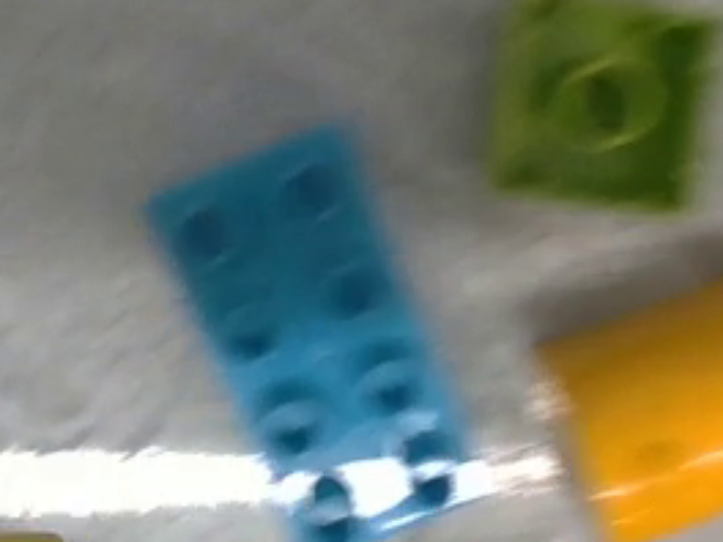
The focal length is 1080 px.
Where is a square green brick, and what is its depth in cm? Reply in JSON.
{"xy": [601, 97], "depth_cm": 16.3}
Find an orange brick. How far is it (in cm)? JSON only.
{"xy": [699, 401], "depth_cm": 16.2}
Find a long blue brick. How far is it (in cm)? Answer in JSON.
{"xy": [313, 343], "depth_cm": 16.1}
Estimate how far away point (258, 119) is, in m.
0.176
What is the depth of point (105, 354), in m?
0.177
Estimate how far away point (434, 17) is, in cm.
17.8
